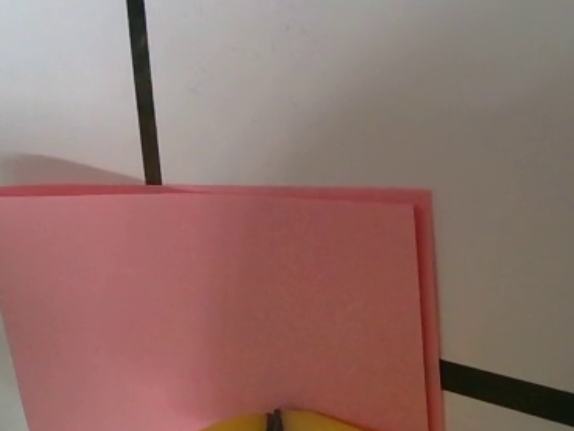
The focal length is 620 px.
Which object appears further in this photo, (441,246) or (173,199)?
(173,199)

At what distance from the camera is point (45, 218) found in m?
0.111

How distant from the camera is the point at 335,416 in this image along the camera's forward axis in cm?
8.6

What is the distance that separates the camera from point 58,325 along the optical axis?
119mm

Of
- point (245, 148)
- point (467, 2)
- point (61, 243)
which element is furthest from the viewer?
point (61, 243)

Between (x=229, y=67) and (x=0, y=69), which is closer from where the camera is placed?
(x=229, y=67)

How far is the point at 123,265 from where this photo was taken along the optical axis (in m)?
0.103

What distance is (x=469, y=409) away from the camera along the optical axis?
74 millimetres

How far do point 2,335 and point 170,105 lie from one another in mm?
84

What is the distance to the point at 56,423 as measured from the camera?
0.130 m

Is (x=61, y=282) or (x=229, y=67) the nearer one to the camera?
(x=229, y=67)

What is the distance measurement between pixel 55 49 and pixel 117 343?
0.053m

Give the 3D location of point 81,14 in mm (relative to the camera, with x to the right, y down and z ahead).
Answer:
(-33, -32, 98)

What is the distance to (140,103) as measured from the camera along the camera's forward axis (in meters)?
0.094

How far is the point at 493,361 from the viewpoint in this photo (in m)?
0.071

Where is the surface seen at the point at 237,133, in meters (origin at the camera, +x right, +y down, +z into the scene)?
(-0.007, -0.011, 0.085)

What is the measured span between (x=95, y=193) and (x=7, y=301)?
43mm

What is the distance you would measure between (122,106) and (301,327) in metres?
0.045

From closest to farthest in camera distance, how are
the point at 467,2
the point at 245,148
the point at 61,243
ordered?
1. the point at 467,2
2. the point at 245,148
3. the point at 61,243

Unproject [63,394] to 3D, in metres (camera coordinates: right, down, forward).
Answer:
(-0.047, 0.037, 0.125)

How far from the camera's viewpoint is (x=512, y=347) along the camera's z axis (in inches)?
2.72

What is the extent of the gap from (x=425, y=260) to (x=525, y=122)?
1.9cm
